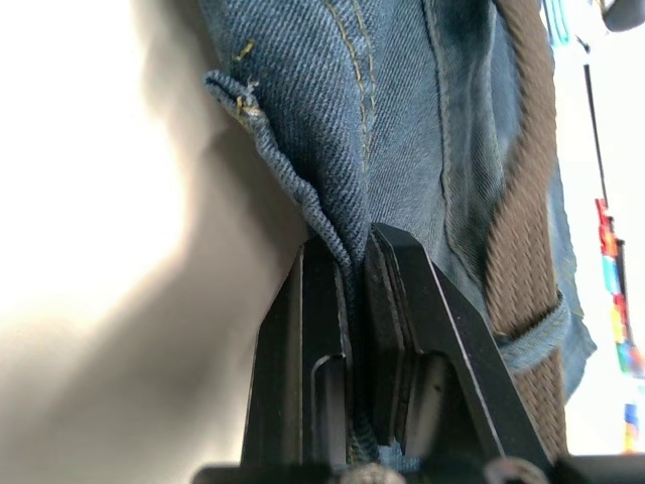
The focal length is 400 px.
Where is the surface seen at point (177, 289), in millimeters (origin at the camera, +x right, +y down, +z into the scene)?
(-29, 11, 82)

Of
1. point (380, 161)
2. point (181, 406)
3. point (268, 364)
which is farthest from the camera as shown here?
point (380, 161)

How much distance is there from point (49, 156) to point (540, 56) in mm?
140

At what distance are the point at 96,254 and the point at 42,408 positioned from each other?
27 millimetres

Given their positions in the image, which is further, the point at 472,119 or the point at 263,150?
the point at 472,119

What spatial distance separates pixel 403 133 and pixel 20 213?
0.327 ft

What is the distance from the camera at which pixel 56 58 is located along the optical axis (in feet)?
0.237

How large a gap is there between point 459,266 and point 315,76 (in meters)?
0.106

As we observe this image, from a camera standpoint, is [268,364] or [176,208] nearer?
[268,364]

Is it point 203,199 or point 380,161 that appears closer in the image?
point 203,199

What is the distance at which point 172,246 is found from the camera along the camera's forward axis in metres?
0.082

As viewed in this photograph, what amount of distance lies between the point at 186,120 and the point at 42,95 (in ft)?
0.086

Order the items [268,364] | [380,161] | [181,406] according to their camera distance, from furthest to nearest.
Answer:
[380,161], [181,406], [268,364]

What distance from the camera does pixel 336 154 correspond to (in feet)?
0.230

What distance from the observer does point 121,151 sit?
7.8 cm

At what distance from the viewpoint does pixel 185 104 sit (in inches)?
3.42

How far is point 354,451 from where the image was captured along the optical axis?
6.9 centimetres

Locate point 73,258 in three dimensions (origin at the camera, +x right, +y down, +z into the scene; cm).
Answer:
(-4.4, 0.4, 7.1)

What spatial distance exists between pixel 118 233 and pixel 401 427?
6.3 cm

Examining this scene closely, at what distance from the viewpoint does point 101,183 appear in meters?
0.075

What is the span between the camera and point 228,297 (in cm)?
8.9

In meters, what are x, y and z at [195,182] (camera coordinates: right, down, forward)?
(-0.027, -0.012, 0.086)

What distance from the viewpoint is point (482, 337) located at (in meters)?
0.062
